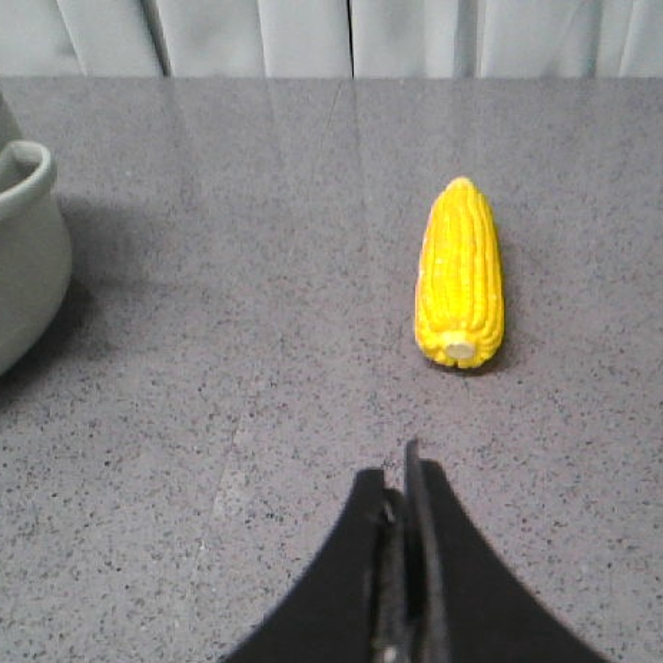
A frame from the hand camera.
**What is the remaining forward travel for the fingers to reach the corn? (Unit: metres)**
0.280

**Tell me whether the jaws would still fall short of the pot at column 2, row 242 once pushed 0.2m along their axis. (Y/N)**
Y

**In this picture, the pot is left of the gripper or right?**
left

